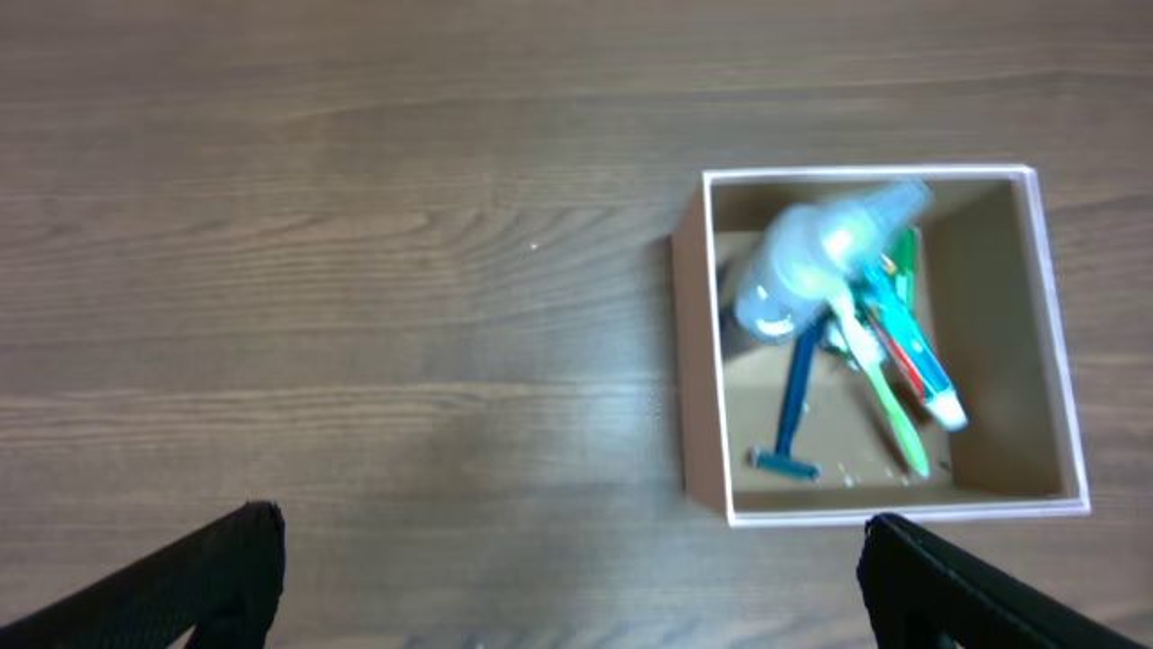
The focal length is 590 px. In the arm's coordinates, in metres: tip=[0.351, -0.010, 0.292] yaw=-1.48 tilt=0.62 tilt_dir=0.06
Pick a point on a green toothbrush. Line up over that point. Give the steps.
Green toothbrush: pixel (862, 350)
Spot straight below the gripper: (564, 449)
Gap right in the image ≈ 0.191 m
Gap up in the image ≈ 0.065 m
Image right, in the arm's axes = (cos(yaw), sin(yaw)) = (cos(-1.48), sin(-1.48)) = (0.091, -0.996)
Image up, in the arm's axes = (-sin(yaw), cos(yaw)) = (0.996, 0.091)
Move = gap right × image right + gap up × image up = 0.191 × (0.091, -0.996) + 0.065 × (0.996, 0.091) = (0.082, -0.184) m
Goal = tip + move = (0.351, -0.010) + (0.082, -0.184) = (0.433, -0.194) m
Distance to move = √(0.082² + (-0.184)²) = 0.201 m
Lined up to begin with (within 0.02 m)? 0.201 ≥ 0.02, so no
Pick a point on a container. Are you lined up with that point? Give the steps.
Container: pixel (1006, 475)
Spot straight below the gripper: (564, 449)
Gap right in the image ≈ 0.264 m
Gap up in the image ≈ -0.011 m
Image right, in the arm's axes = (cos(yaw), sin(yaw)) = (cos(-1.48), sin(-1.48)) = (0.091, -0.996)
Image up, in the arm's axes = (-sin(yaw), cos(yaw)) = (0.996, 0.091)
Move = gap right × image right + gap up × image up = 0.264 × (0.091, -0.996) + (-0.011) × (0.996, 0.091) = (0.013, -0.264) m
Goal = tip + move = (0.351, -0.010) + (0.013, -0.264) = (0.364, -0.274) m
Distance to move = √(0.013² + (-0.264)²) = 0.264 m
Lined up (within 0.02 m)? 0.264 ≥ 0.02, so no
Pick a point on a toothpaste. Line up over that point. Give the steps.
Toothpaste: pixel (890, 318)
Spot straight below the gripper: (564, 449)
Gap right in the image ≈ 0.202 m
Gap up in the image ≈ 0.084 m
Image right, in the arm's axes = (cos(yaw), sin(yaw)) = (cos(-1.48), sin(-1.48)) = (0.091, -0.996)
Image up, in the arm's axes = (-sin(yaw), cos(yaw)) = (0.996, 0.091)
Move = gap right × image right + gap up × image up = 0.202 × (0.091, -0.996) + 0.084 × (0.996, 0.091) = (0.102, -0.194) m
Goal = tip + move = (0.351, -0.010) + (0.102, -0.194) = (0.453, -0.204) m
Distance to move = √(0.102² + (-0.194)²) = 0.219 m
Lined up to begin with (within 0.02 m)? 0.219 ≥ 0.02, so no
